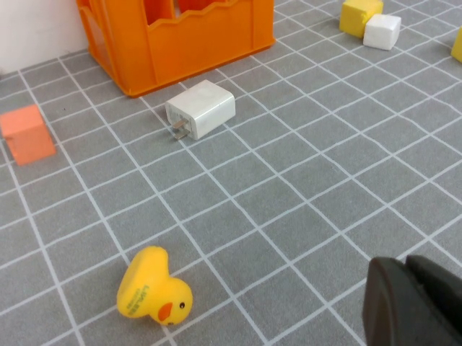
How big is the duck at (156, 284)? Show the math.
Actual size ~ 4.5 cm
Opposite edges: (122, 277), (191, 292)
Size in the image = sqrt((191 - 122)**2 + (292 - 277)**2) = 71 px
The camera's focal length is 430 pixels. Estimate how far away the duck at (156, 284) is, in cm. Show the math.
Depth = focal length * actual size / size in the image = 430 * 4.5 / 71 = 27.3 cm
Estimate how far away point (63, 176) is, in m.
0.40
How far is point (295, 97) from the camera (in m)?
0.47
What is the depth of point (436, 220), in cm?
33.8
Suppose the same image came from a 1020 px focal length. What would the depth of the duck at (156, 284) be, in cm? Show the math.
Depth = focal length * actual size / size in the image = 1020 * 4.5 / 71 = 64.6 cm
